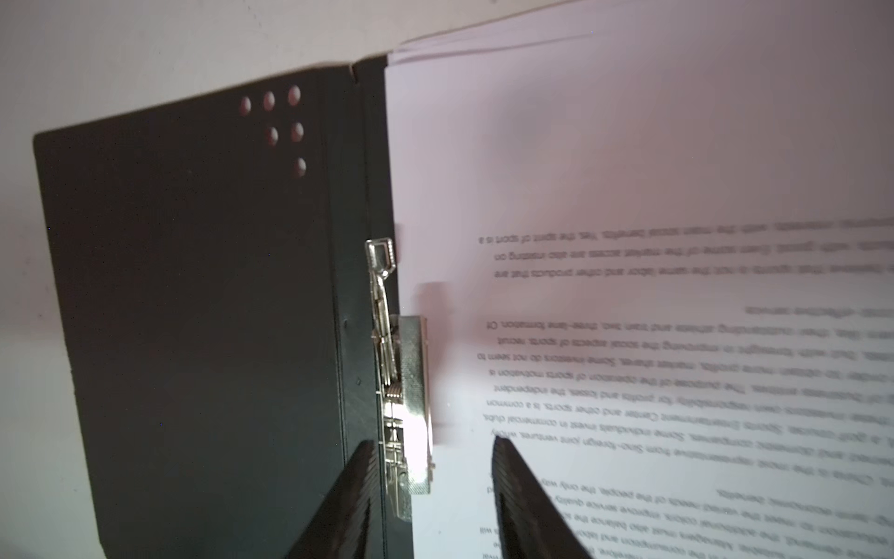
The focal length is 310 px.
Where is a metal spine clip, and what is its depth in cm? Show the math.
Location: (398, 332)
Edge pixels: (392, 242), (411, 514)
Apparent size = √((411 - 392)² + (514 - 242)²) = 273 px
Physical size ≈ 12.9 cm
Distance from the camera = focal length × physical size / apparent size = 310 × 12.9 / 273 = 14.6 cm
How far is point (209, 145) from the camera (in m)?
0.168
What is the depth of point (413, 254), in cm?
14.1
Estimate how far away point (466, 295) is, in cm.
13.6
